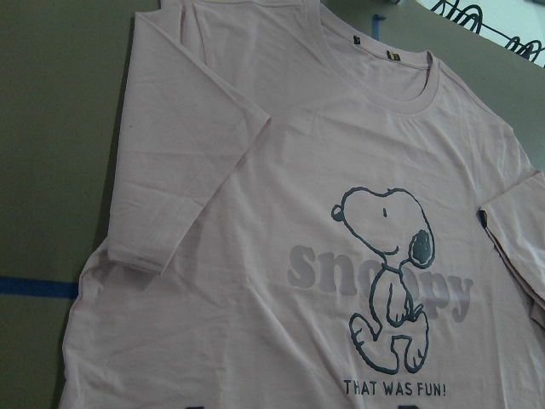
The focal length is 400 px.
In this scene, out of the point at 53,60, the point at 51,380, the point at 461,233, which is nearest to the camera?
the point at 51,380

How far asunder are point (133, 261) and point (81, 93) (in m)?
0.130

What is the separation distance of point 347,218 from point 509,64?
415 millimetres

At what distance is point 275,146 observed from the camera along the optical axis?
34.8 centimetres

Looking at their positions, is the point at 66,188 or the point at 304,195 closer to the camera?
the point at 66,188

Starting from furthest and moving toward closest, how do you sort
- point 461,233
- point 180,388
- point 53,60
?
point 461,233 → point 53,60 → point 180,388

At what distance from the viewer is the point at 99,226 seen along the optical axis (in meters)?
0.266

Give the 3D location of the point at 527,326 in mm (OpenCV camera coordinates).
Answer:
(273, 129, 422)

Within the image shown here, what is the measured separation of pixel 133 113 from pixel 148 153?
3.4 cm

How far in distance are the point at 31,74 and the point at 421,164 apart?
1.191 ft

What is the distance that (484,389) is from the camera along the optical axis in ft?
1.212

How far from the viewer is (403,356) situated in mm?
341

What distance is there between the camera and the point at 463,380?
0.362 m

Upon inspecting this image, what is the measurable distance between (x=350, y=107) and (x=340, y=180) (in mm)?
85

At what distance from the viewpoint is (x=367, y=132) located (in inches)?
15.87

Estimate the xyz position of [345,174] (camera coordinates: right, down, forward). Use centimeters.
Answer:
(6.8, -3.1, 37.4)

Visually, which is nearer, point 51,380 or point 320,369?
point 51,380

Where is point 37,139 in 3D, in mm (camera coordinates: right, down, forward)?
(-158, -45, 265)

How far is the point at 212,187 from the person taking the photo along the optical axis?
30.9 cm

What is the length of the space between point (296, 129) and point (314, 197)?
0.065 meters

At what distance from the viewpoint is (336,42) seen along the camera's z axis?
424mm

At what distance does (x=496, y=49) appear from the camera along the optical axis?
1.881ft

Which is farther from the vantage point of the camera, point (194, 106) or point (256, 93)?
point (256, 93)
